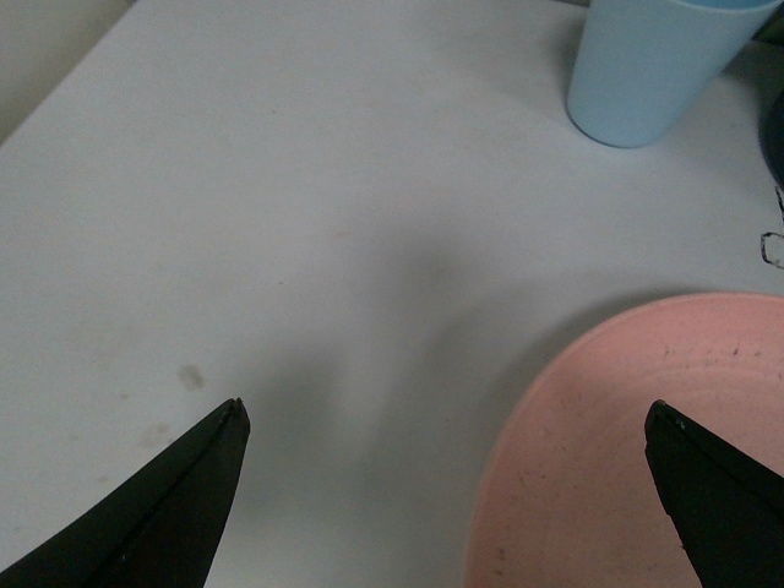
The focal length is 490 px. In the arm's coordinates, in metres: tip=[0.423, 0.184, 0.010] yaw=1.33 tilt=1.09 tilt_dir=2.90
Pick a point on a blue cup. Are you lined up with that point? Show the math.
Blue cup: pixel (649, 55)
Going straight down, the gripper lands at: (404, 495)
Offset right in the picture ≈ 0.103 m
Offset up in the picture ≈ 0.169 m
Picture right, in the arm's axes = (cos(yaw), sin(yaw)) = (cos(1.33), sin(1.33)) = (0.238, 0.971)
Picture up, in the arm's axes = (-sin(yaw), cos(yaw)) = (-0.971, 0.238)
Move = offset right × picture right + offset up × picture up = 0.103 × (0.238, 0.971) + 0.169 × (-0.971, 0.238) = (-0.140, 0.140) m
Target = tip + move = (0.423, 0.184) + (-0.140, 0.140) = (0.283, 0.324) m
Length of the move = √((-0.140)² + 0.140²) = 0.198 m
Lined up (within 0.02 m)? 0.198 ≥ 0.02, so no
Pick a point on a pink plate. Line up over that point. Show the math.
Pink plate: pixel (570, 515)
Going straight down, the gripper lands at: (404, 495)
Offset right in the picture ≈ 0.058 m
Offset up in the picture ≈ -0.006 m
Picture right, in the arm's axes = (cos(yaw), sin(yaw)) = (cos(1.33), sin(1.33)) = (0.238, 0.971)
Picture up, in the arm's axes = (-sin(yaw), cos(yaw)) = (-0.971, 0.238)
Move = offset right × picture right + offset up × picture up = 0.058 × (0.238, 0.971) + (-0.006) × (-0.971, 0.238) = (0.020, 0.055) m
Target = tip + move = (0.423, 0.184) + (0.020, 0.055) = (0.443, 0.239) m
Length of the move = √(0.020² + 0.055²) = 0.059 m
Lined up before the move (within 0.02 m)? 0.059 ≥ 0.02, so no
